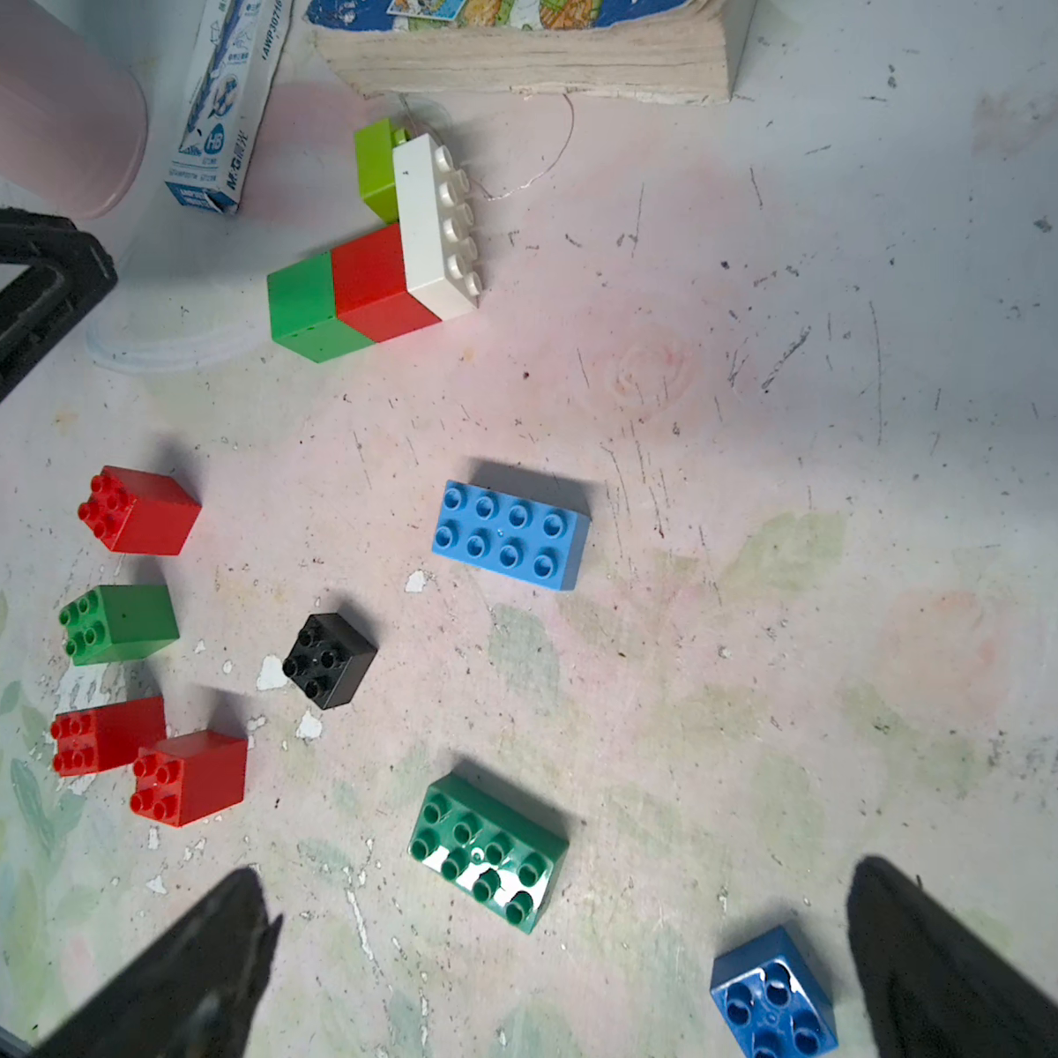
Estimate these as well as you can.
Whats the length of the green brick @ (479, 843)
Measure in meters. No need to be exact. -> It measures roughly 0.06 m.
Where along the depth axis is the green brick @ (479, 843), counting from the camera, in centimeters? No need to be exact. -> Close to 26 cm.
